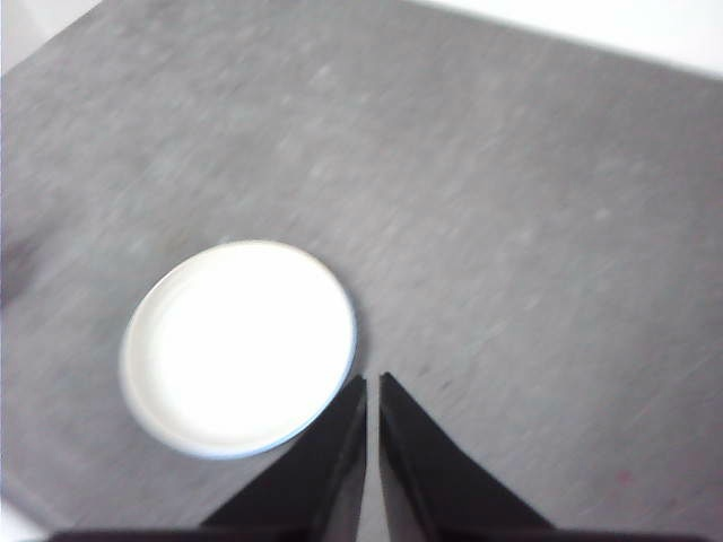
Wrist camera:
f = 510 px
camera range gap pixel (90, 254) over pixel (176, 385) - 9.7 centimeters
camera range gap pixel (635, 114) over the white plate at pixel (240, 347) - 14.3 centimeters
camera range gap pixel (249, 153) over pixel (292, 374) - 16.6 centimeters
